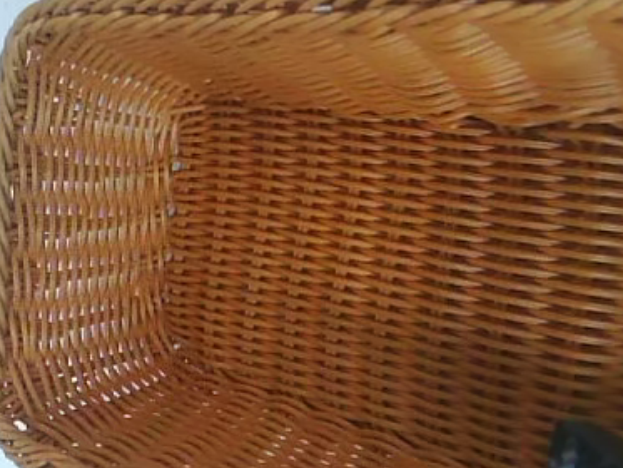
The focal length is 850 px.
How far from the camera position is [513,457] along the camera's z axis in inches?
11.88

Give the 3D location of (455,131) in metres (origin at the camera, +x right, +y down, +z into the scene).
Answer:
(0.050, -0.036, 0.310)

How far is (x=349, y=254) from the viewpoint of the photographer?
33.7cm

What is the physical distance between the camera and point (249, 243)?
14.36 inches

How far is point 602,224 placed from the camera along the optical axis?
285 mm

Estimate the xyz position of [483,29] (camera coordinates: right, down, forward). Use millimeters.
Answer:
(44, -53, 230)

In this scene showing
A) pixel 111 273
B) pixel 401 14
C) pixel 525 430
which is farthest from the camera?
pixel 111 273

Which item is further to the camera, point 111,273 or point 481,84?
point 111,273

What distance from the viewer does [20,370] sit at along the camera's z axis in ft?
1.18

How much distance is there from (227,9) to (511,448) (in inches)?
6.96

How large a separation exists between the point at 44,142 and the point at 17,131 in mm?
12

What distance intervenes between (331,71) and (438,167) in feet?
0.18

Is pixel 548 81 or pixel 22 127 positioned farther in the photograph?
pixel 22 127

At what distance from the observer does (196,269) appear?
382 millimetres

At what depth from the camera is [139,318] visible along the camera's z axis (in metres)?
0.39

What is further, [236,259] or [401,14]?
[236,259]

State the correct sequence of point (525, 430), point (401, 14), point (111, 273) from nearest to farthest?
point (401, 14) < point (525, 430) < point (111, 273)

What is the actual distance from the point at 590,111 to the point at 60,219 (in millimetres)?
213

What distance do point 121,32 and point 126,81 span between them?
56 millimetres

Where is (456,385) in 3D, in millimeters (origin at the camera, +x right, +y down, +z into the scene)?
(51, 54, 311)

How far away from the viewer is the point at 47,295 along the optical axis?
362 mm

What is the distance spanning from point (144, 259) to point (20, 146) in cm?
7.9

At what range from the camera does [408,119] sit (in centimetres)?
32.2
